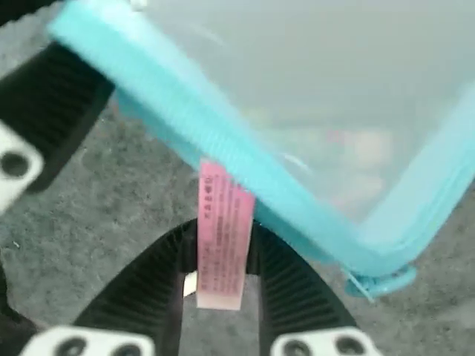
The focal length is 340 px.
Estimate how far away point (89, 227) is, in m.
0.211
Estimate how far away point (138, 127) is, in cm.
19.1
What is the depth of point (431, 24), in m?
0.174
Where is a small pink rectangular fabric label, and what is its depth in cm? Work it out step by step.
Position in the image: (220, 260)
Opposite edges: (198, 235), (250, 236)
Size in the image = sqrt((250 - 198)^2 + (236 - 235)^2) = 52 px
Physical size: about 1.9 cm
Depth = focal length * physical size / size in the image = 340 * 1.9 / 52 = 12.4 cm
